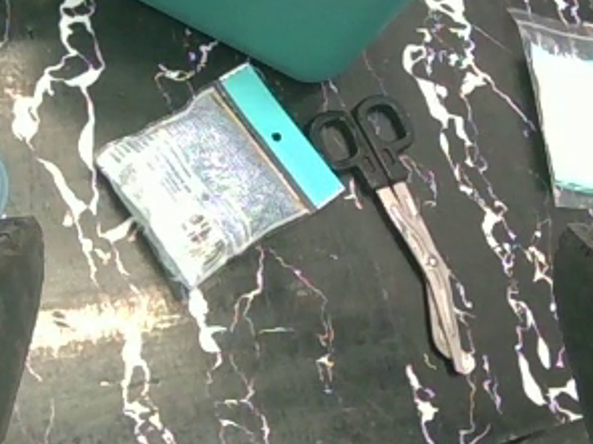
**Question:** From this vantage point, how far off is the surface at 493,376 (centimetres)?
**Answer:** 43.3 cm

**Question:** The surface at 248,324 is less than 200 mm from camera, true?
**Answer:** Nope

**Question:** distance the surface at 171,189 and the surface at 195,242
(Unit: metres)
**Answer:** 0.025 m

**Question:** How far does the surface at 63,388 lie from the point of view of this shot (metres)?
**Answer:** 0.349 m

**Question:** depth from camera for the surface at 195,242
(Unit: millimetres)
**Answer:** 376 mm

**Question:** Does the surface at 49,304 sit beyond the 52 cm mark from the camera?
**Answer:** Nope

